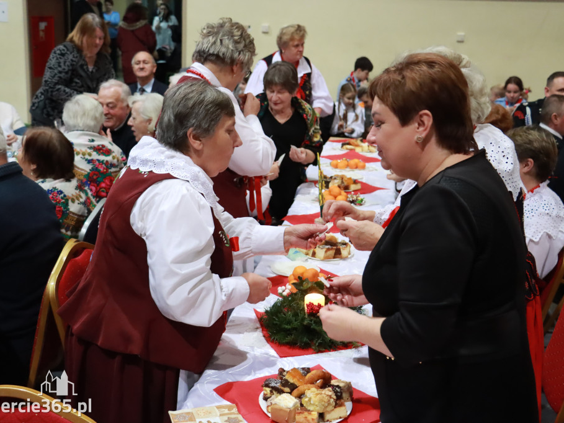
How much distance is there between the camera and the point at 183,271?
4.93 feet

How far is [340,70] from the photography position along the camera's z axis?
33.1 feet

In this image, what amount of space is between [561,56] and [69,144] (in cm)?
898

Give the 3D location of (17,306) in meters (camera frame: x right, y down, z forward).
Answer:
(-1.04, 0.38, 2.25)

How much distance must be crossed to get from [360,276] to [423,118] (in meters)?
0.62

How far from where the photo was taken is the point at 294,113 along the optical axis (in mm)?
4264

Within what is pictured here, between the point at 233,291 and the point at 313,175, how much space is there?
9.74ft

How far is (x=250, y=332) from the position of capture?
75.6 inches

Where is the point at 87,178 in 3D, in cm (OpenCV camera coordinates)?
(-116, -20, 341)

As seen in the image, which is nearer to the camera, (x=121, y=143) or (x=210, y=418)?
(x=210, y=418)

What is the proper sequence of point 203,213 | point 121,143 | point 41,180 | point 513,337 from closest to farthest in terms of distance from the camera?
point 513,337 → point 203,213 → point 41,180 → point 121,143

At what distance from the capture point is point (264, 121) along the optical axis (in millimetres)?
4241

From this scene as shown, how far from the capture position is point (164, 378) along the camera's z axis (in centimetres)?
169

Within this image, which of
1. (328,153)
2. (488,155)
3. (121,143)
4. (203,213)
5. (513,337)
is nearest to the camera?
(513,337)

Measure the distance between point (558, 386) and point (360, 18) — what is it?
8.74 meters

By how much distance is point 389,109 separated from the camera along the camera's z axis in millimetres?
1181

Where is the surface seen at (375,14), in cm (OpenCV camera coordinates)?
(159, -333, 976)

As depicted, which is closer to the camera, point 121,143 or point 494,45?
point 121,143

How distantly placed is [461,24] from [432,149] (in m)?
9.31

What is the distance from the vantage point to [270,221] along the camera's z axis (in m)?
3.63

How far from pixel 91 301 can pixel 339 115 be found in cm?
685

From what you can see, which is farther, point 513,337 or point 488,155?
point 488,155

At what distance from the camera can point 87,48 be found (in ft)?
17.1
